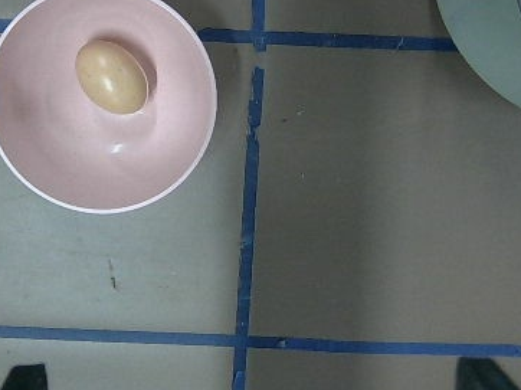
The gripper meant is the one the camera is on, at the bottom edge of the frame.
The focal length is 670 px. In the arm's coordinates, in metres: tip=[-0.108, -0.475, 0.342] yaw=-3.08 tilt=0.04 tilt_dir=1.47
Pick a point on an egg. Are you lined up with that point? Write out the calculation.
Egg: pixel (112, 79)
Going straight down, the gripper lands at: (215, 149)
Error right in the picture ≈ -0.070 m
Error up in the picture ≈ 0.056 m
Picture right, in the arm's axes = (cos(yaw), sin(yaw)) = (cos(-3.08), sin(-3.08)) = (-0.998, -0.062)
Picture up, in the arm's axes = (-sin(yaw), cos(yaw)) = (0.062, -0.998)
Move = error right × picture right + error up × picture up = -0.070 × (-0.998, -0.062) + 0.056 × (0.062, -0.998) = (0.073, -0.052) m
Goal = tip + move = (-0.108, -0.475) + (0.073, -0.052) = (-0.035, -0.527) m
Distance to move = √(0.073² + (-0.052)²) = 0.090 m
Lined up (within 0.02 m)? 0.090 ≥ 0.02, so no
